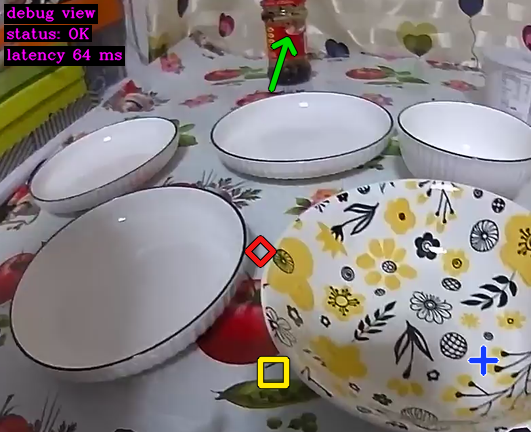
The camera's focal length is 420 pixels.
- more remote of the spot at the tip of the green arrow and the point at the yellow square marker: The spot at the tip of the green arrow
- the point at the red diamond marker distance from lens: 11.7 in
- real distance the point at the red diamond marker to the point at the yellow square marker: 4.0 in
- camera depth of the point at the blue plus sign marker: 7.4 in
